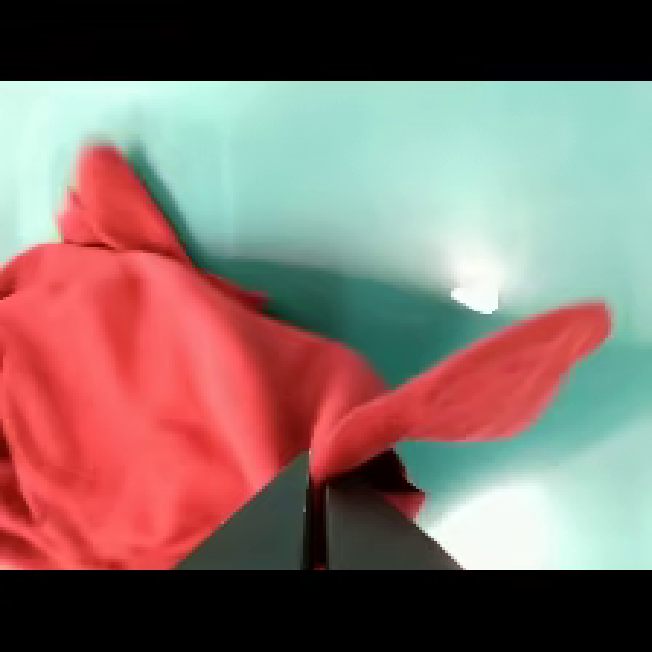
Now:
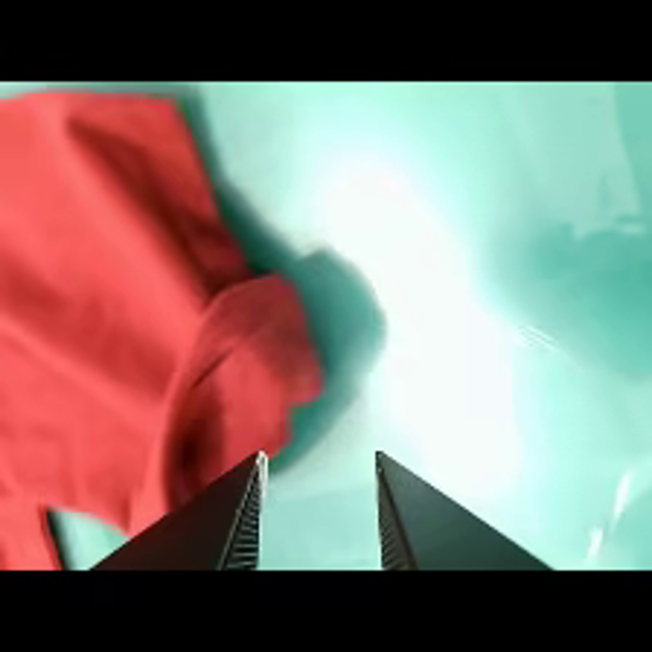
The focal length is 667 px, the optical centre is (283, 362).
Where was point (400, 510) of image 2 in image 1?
on the gripper
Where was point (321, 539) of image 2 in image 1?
out of view
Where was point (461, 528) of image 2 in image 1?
on the gripper
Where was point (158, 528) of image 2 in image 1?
on the gripper
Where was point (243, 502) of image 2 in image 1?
on the gripper
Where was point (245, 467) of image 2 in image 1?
on the gripper
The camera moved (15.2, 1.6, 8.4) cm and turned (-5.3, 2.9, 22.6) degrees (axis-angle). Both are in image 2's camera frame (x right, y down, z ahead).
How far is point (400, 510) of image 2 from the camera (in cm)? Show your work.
Match in image 1: it moves with the camera, so can't triangulate
Estimated depth ≈ 13.6 cm
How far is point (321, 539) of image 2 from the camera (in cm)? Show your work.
Match in image 1: out of view, so can't triangulate
Estimated depth ≈ 28.6 cm
